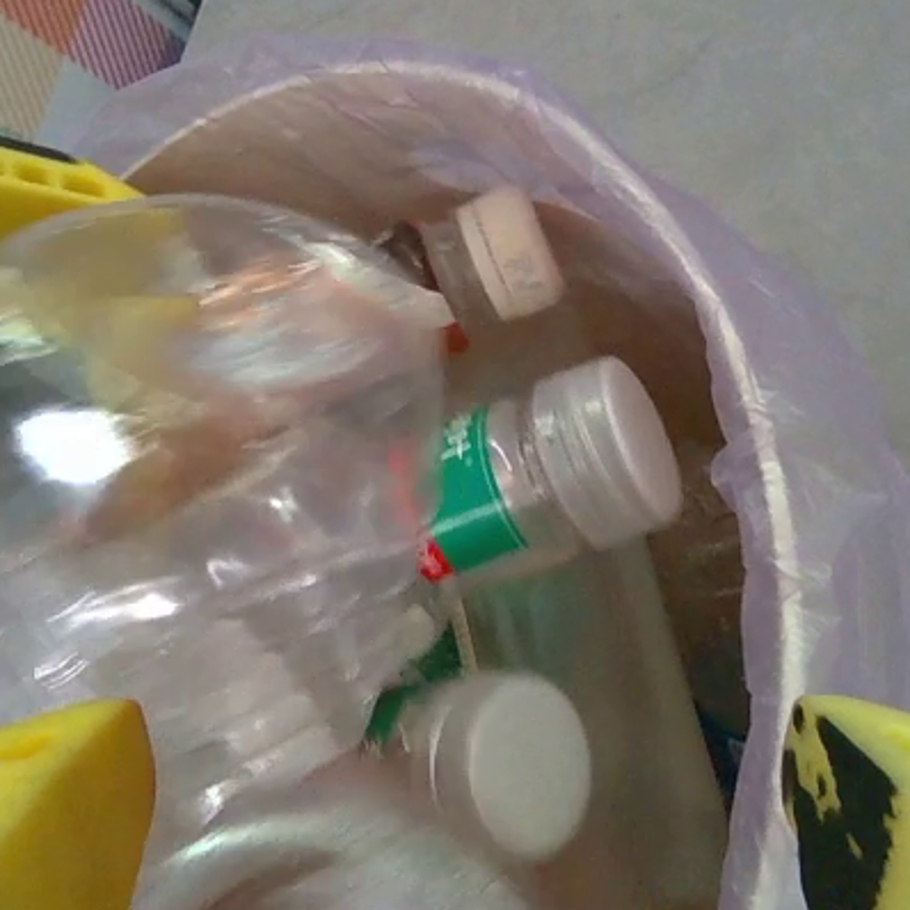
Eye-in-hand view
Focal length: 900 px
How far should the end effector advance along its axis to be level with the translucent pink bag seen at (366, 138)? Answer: That'd be 172 mm.
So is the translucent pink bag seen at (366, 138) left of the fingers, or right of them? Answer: Left, as far as I can tell.
